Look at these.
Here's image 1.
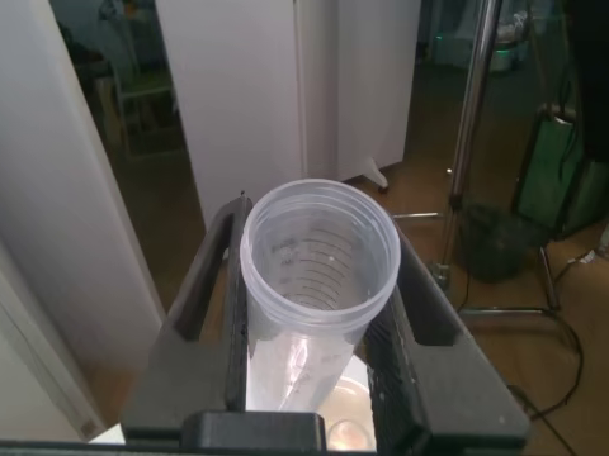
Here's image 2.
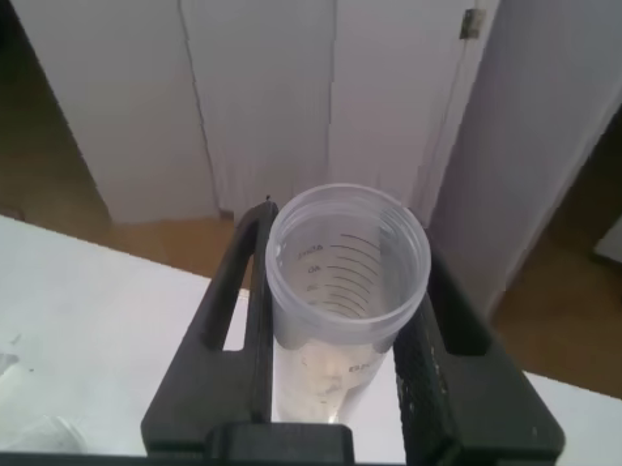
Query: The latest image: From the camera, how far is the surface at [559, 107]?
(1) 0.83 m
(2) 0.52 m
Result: 1
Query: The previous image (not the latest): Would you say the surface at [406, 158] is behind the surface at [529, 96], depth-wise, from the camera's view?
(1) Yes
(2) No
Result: 2
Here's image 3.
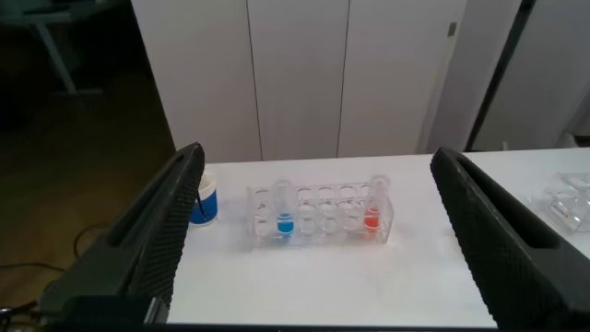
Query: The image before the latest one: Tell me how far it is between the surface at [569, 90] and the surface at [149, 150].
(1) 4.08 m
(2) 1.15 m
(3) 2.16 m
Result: 2
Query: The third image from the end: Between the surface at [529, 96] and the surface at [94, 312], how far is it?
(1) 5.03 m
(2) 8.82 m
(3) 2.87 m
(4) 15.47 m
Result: 3
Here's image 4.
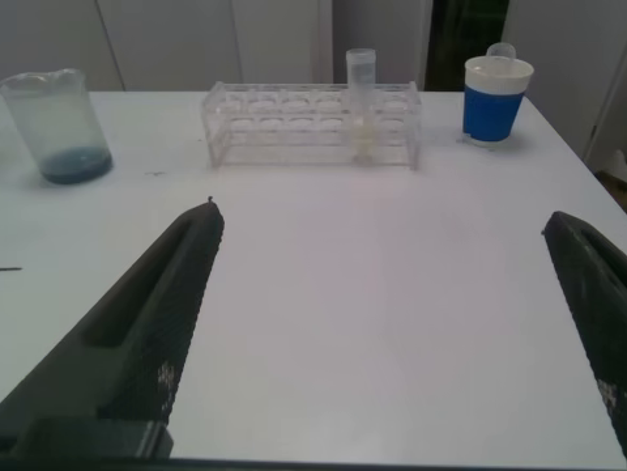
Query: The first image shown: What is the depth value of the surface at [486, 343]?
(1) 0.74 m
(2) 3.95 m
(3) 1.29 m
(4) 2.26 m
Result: 3
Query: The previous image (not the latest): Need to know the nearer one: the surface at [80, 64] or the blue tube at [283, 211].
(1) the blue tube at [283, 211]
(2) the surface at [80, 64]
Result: 1
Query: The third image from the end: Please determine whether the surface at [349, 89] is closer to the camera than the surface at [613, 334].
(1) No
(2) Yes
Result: 2
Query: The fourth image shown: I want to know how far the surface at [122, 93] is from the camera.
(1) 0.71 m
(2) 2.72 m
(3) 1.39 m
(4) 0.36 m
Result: 1
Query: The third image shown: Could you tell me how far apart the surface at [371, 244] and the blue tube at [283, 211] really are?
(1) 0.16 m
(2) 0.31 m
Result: 1
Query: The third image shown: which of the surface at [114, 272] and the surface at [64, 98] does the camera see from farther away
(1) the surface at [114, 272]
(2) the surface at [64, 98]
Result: 2
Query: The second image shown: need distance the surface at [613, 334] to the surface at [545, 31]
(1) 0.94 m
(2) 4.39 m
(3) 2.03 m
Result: 1
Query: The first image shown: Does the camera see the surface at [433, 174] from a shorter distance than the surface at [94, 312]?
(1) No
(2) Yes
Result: 1
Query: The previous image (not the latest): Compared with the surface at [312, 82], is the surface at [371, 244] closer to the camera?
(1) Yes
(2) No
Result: 1
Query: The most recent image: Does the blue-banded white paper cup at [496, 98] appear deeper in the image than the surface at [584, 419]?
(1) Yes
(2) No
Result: 1
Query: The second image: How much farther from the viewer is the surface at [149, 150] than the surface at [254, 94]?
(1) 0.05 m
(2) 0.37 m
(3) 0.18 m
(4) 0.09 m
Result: 3
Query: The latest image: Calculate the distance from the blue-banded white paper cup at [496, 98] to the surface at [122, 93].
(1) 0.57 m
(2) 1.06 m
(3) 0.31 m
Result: 1
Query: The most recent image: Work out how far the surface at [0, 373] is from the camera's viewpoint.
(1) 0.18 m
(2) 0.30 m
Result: 2
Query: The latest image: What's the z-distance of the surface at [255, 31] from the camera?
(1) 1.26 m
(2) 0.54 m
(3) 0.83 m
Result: 1
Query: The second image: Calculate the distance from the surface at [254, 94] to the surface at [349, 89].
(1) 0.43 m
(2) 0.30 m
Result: 2
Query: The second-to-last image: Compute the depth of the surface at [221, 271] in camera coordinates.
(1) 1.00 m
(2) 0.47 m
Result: 2
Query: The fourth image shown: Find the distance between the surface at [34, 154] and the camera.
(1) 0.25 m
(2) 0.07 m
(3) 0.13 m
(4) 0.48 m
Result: 4
